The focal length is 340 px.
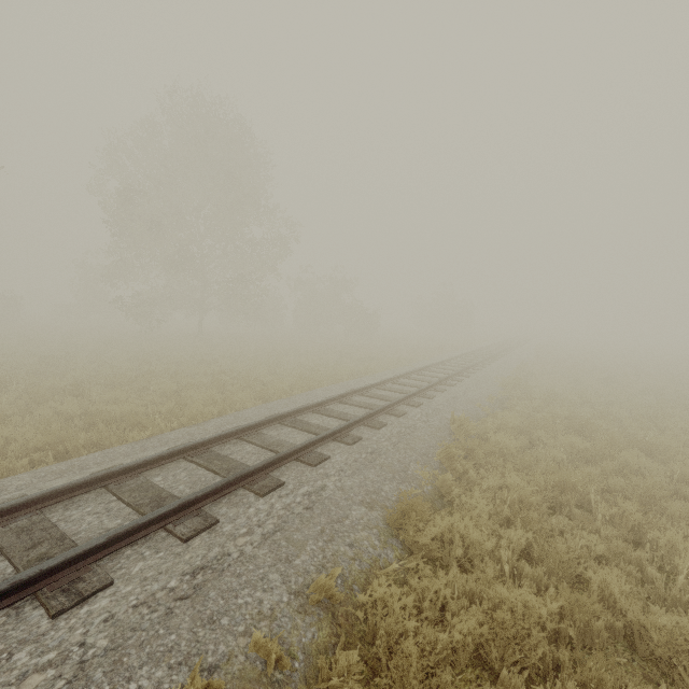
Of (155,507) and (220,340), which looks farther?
(220,340)

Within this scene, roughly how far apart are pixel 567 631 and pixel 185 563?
161 inches

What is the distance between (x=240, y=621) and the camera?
3264mm

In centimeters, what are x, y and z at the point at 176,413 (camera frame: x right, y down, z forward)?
(-440, 181, 899)

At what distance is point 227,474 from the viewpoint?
556 cm

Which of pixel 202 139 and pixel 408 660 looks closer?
pixel 408 660

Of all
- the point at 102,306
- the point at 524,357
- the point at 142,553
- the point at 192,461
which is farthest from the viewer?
the point at 102,306

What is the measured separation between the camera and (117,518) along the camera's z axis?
14.4ft

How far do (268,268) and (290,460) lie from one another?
74.2 feet

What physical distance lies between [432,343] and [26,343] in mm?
29079

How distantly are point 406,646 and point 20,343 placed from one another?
2487 centimetres

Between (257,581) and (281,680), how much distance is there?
915 millimetres

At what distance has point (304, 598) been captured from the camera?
3637mm

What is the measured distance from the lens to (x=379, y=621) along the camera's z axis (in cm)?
363

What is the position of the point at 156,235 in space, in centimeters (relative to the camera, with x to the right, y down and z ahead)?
(-1212, -705, 2223)

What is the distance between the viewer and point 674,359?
29.5 meters

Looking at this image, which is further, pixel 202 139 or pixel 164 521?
pixel 202 139

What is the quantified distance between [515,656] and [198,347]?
70.1ft

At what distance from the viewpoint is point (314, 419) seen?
8.63 m

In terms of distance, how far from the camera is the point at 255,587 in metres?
3.64

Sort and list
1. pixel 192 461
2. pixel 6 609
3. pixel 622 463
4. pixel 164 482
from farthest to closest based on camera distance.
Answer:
1. pixel 622 463
2. pixel 192 461
3. pixel 164 482
4. pixel 6 609

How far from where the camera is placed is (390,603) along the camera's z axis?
3.56 meters

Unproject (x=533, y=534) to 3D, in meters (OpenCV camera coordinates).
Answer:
(2.81, 2.82, 5.12)
